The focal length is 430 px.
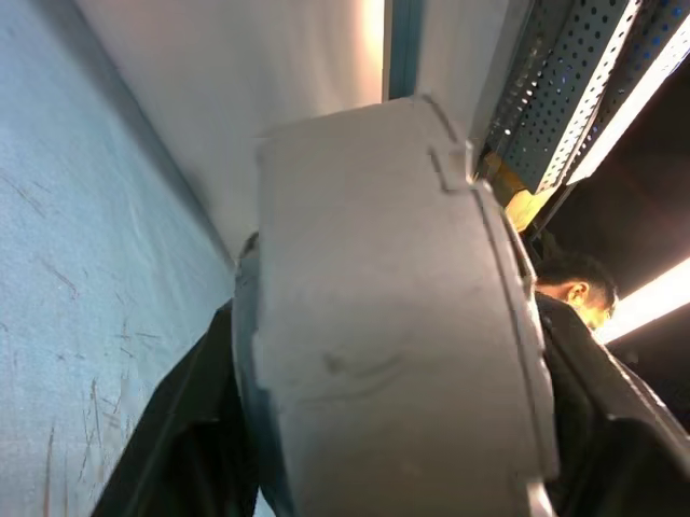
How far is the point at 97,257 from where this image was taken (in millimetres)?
290

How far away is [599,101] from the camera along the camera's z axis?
0.55 meters

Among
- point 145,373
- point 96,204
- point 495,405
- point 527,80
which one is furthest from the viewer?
point 527,80

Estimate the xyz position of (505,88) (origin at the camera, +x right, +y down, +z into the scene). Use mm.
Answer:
(231, -251, 603)

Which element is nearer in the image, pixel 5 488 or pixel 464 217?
pixel 464 217

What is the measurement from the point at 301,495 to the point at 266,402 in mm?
14

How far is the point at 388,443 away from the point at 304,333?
2.0 centimetres

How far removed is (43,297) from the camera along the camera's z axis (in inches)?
8.17

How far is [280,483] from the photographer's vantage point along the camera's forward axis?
0.208 feet

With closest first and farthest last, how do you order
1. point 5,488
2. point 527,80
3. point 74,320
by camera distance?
point 5,488
point 74,320
point 527,80

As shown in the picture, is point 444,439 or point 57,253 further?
point 57,253

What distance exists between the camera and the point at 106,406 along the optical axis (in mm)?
223

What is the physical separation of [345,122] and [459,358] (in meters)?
0.05

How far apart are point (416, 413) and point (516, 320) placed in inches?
0.78

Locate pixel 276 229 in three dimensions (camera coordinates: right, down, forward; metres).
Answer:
(-0.011, -0.005, 0.067)

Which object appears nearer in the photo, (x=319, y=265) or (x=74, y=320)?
(x=319, y=265)

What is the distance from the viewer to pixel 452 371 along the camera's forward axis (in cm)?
6.0

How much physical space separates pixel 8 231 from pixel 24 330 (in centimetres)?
5.3

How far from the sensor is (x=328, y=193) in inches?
2.76

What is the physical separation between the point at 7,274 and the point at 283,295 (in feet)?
0.62

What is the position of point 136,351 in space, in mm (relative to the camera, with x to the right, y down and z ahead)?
(-144, 62, 289)

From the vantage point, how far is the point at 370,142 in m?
0.07

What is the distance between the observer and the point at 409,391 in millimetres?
60
